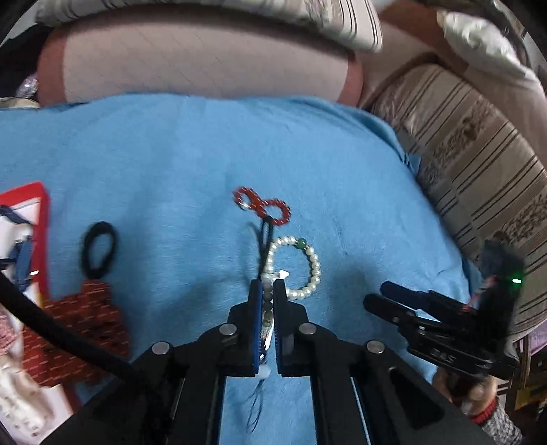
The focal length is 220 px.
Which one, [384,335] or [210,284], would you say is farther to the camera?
[384,335]

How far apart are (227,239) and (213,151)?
0.397ft

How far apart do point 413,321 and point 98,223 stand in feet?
0.918

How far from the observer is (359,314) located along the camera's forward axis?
8.41 inches

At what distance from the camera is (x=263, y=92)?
0.404 meters

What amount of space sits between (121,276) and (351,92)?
60.6cm

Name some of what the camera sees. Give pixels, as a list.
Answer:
- black hair tie (98,249)

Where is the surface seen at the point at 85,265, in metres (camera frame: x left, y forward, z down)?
(0.159, 0.130, 0.035)

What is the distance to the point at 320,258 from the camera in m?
0.234

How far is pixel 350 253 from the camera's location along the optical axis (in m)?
0.253

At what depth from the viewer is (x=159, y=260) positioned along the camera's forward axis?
0.155m

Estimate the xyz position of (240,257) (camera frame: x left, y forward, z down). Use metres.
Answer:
(0.031, 0.199, 0.032)

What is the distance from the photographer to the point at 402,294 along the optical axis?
203 millimetres

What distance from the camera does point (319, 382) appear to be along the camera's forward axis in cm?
5.1

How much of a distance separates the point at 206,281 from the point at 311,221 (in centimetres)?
14.0

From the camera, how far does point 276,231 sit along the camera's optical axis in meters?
0.230

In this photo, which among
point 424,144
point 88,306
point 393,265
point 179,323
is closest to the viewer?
point 88,306

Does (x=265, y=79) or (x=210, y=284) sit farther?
(x=265, y=79)
